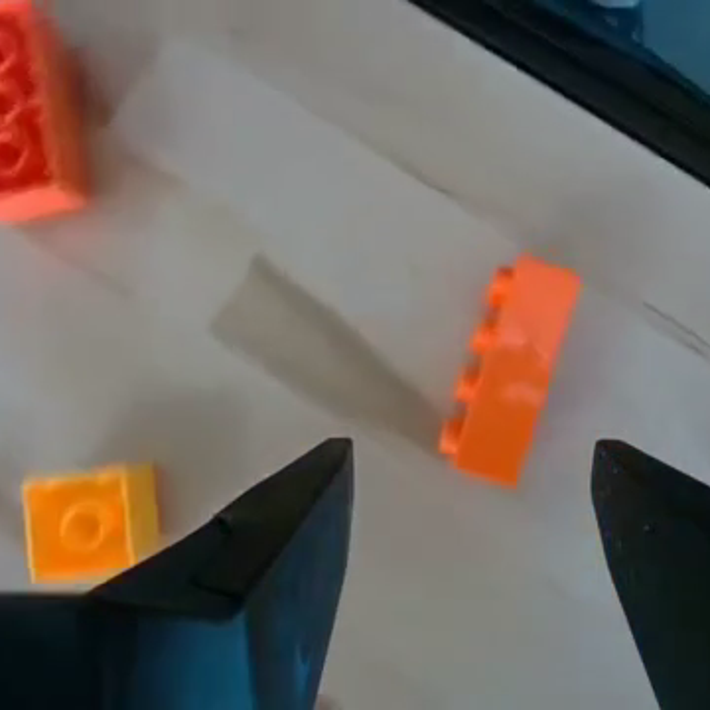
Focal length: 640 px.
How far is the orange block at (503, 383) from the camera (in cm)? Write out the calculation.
Real size ~ 6.6 cm
Endpoints: (472, 476), (545, 264)
Size in pixels = sqrt((545 - 472)**2 + (476 - 264)**2) = 224 px
Distance = focal length * real size / size in pixels = 640 * 6.6 / 224 = 18.9 cm
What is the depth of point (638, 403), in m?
0.216
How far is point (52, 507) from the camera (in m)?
0.194
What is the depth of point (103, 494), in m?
0.195
